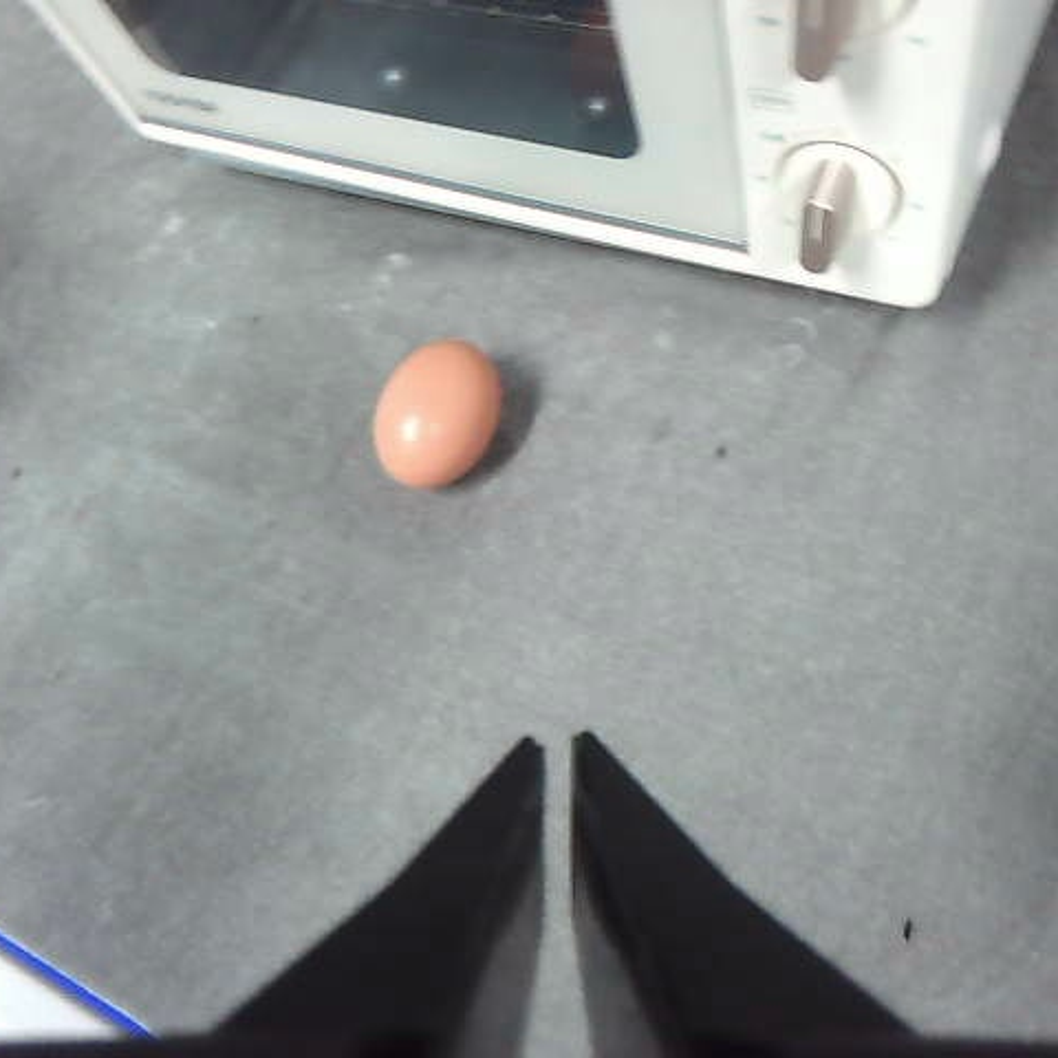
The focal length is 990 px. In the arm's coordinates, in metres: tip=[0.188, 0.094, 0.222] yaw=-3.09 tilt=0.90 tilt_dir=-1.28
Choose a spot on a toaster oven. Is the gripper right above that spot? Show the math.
Toaster oven: pixel (792, 142)
Going straight down, the gripper lands at: (738, 939)
Gap right in the picture ≈ 0.043 m
Gap up in the picture ≈ 0.203 m
Picture right, in the arm's axes = (cos(yaw), sin(yaw)) = (cos(-3.09), sin(-3.09)) = (-0.999, -0.052)
Picture up, in the arm's axes = (-sin(yaw), cos(yaw)) = (0.052, -0.999)
Move = gap right × picture right + gap up × picture up = 0.043 × (-0.999, -0.052) + 0.203 × (0.052, -0.999) = (-0.032, -0.205) m
Goal = tip + move = (0.188, 0.094) + (-0.032, -0.205) = (0.156, -0.111) m
Length of the move = √((-0.032)² + (-0.205)²) = 0.207 m
Lined up (within 0.02 m)? 0.207 ≥ 0.02, so no
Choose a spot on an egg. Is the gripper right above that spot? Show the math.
Egg: pixel (439, 402)
Going straight down, the gripper lands at: (738, 939)
Gap right in the picture ≈ -0.086 m
Gap up in the picture ≈ 0.173 m
Picture right, in the arm's axes = (cos(yaw), sin(yaw)) = (cos(-3.09), sin(-3.09)) = (-0.999, -0.052)
Picture up, in the arm's axes = (-sin(yaw), cos(yaw)) = (0.052, -0.999)
Move = gap right × picture right + gap up × picture up = -0.086 × (-0.999, -0.052) + 0.173 × (0.052, -0.999) = (0.095, -0.168) m
Goal = tip + move = (0.188, 0.094) + (0.095, -0.168) = (0.283, -0.074) m
Length of the move = √(0.095² + (-0.168)²) = 0.193 m
Lined up (within 0.02 m)? 0.193 ≥ 0.02, so no
